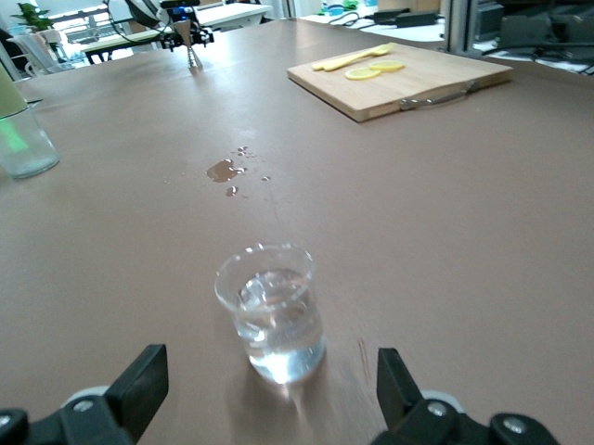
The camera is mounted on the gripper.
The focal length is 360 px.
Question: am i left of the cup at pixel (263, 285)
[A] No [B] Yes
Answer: A

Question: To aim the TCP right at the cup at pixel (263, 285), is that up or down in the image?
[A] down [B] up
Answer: B

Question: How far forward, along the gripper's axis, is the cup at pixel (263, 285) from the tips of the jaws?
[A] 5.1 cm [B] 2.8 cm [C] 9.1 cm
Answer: A

